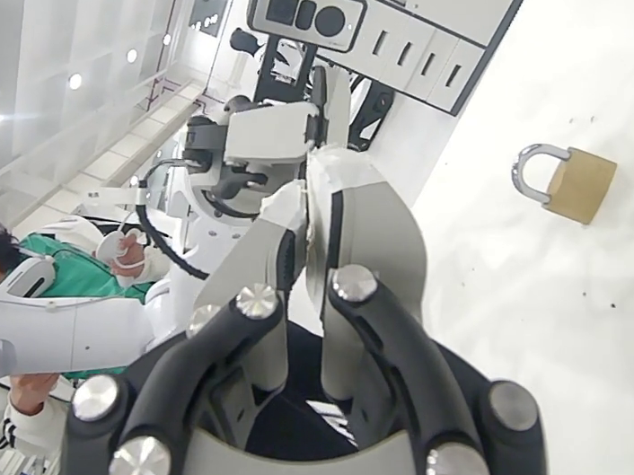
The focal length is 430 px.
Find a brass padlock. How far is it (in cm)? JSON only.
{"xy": [580, 182], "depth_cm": 28.0}
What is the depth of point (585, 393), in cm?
24.0
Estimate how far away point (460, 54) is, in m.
2.089
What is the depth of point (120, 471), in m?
0.056
